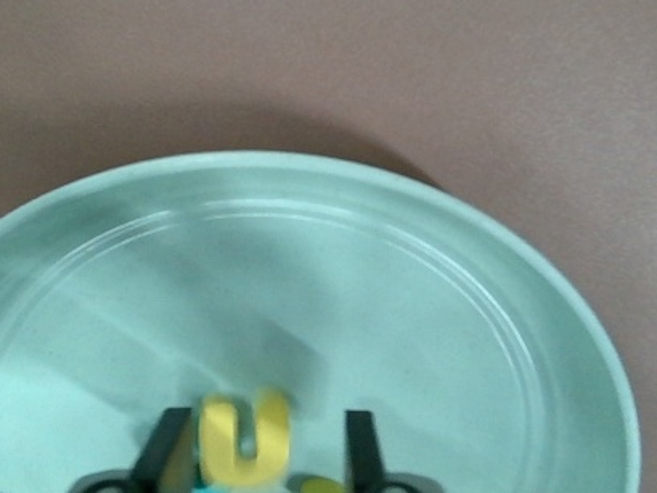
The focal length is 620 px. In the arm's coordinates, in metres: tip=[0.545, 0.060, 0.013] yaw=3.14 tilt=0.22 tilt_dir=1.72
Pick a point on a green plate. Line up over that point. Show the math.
Green plate: pixel (325, 267)
Spot straight below the gripper: (271, 447)
Offset right in the image ~ 0.015 m
Offset up in the image ~ 0.047 m
Image right, in the arm's axes = (cos(yaw), sin(yaw)) = (cos(3.14), sin(3.14)) = (-1.000, 0.002)
Image up, in the arm's axes = (-sin(yaw), cos(yaw)) = (-0.002, -1.000)
Move = offset right * image right + offset up * image up = 0.015 * (-1.000, 0.002) + 0.047 * (-0.002, -1.000) = (-0.015, -0.047) m
Target = tip + move = (0.545, 0.060) + (-0.015, -0.047) = (0.530, 0.013) m
Distance to move = sqrt((-0.015)**2 + (-0.047)**2) = 0.049 m
Already lined up (within 0.02 m)? 0.049 >= 0.02, so no
